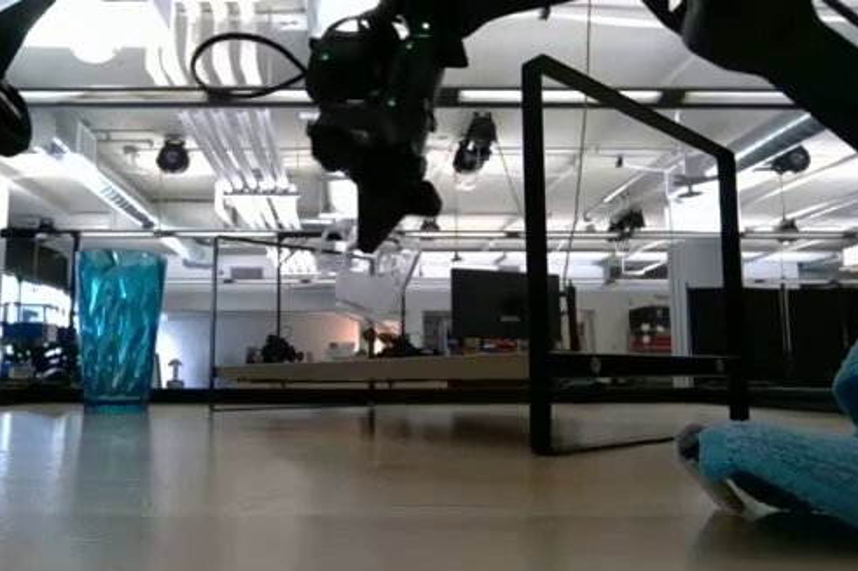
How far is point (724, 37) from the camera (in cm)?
44.9
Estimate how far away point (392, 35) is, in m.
0.55
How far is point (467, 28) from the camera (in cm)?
55.1
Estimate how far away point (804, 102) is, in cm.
43.9
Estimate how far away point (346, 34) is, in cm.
57.6
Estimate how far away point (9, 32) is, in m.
0.39
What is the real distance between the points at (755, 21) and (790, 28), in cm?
2.6
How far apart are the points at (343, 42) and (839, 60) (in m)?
0.40
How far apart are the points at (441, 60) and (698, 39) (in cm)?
21.3
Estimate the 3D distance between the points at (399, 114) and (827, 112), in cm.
32.7
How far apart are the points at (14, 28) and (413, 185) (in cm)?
34.9
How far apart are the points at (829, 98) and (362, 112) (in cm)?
34.1
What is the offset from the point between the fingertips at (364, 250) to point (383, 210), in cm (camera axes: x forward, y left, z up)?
-1.6, -1.7, 3.4
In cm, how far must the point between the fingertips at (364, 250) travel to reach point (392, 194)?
5.8
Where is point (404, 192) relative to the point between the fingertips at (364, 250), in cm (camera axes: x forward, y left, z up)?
0.6, -3.8, 5.5
